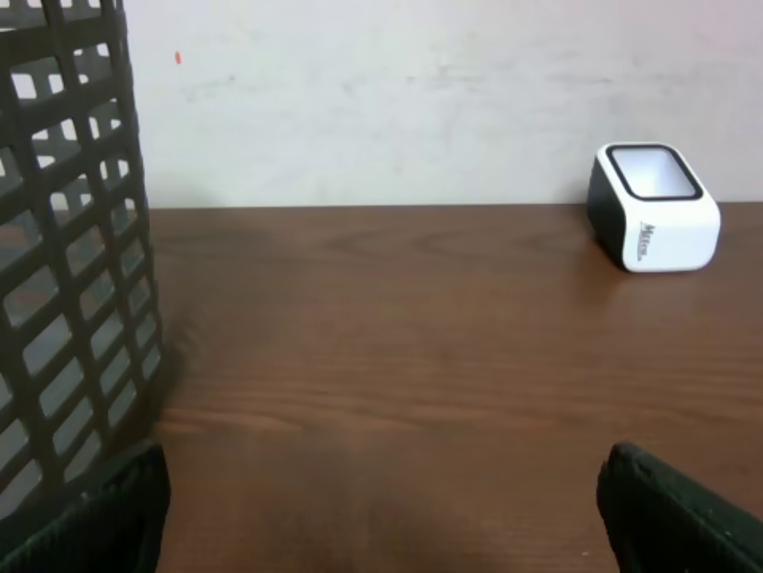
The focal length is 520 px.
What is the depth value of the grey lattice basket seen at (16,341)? Approx. 18.7 cm
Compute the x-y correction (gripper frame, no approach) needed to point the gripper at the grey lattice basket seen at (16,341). Left: 13.3 cm, down: 2.7 cm
